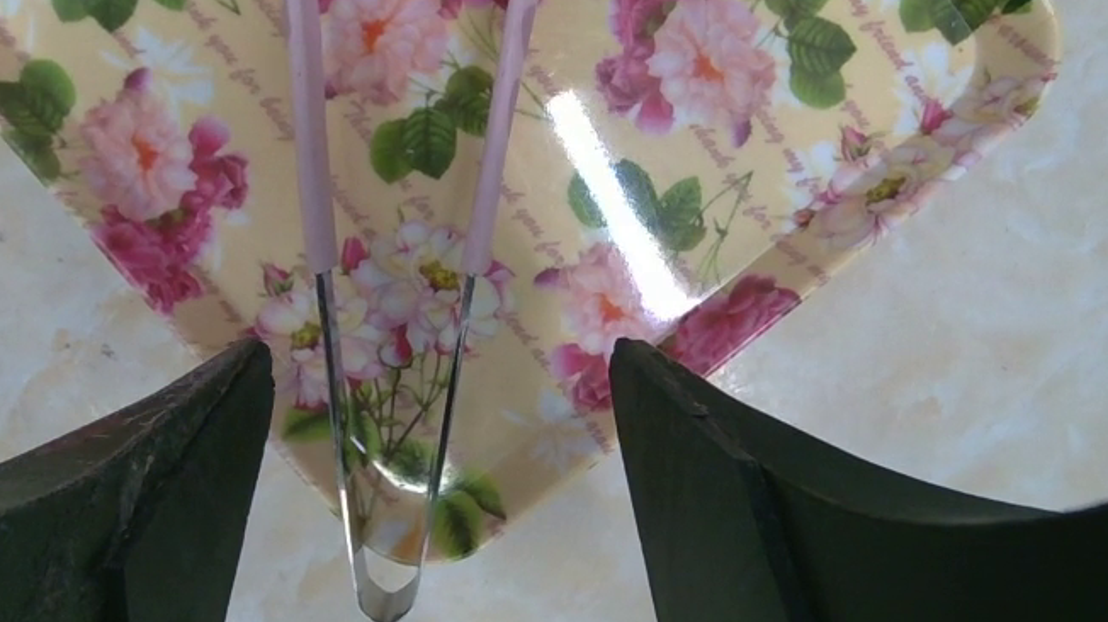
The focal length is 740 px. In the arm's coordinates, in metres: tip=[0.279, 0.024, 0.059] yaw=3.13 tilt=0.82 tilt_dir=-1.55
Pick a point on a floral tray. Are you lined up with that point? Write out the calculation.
Floral tray: pixel (792, 46)
Going straight down, the gripper lands at: (453, 322)
Gap right in the picture ≈ 0.085 m
Gap up in the picture ≈ 0.071 m
Picture right, in the arm's axes = (cos(yaw), sin(yaw)) = (cos(3.13), sin(3.13)) = (-1.000, 0.012)
Picture up, in the arm's axes = (-sin(yaw), cos(yaw)) = (-0.012, -1.000)
Move = gap right · picture right + gap up · picture up = 0.085 · (-1.000, 0.012) + 0.071 · (-0.012, -1.000) = (-0.086, -0.070) m
Target = tip + move = (0.279, 0.024) + (-0.086, -0.070) = (0.193, -0.046) m
Length of the move = √((-0.086)² + (-0.070)²) = 0.111 m
Lined up (within 0.02 m)? 0.111 ≥ 0.02, so no
